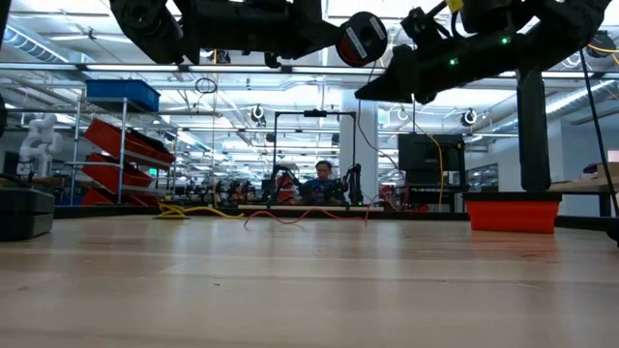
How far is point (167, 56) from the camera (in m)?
0.396
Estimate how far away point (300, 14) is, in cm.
33.9
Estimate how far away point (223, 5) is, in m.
0.370
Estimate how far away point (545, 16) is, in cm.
35.9
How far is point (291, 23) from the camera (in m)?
0.366
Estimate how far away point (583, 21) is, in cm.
35.4
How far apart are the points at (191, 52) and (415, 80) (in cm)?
26.0
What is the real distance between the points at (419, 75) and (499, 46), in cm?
10.7
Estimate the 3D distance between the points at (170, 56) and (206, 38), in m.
0.061
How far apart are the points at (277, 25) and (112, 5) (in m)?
0.187
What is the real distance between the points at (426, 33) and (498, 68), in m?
0.098
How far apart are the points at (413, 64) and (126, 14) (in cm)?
32.6
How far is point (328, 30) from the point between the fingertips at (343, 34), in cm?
3.3
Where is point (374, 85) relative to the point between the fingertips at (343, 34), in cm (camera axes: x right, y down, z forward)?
4.3, 7.6, -0.8
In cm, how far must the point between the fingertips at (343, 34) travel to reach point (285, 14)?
9.9
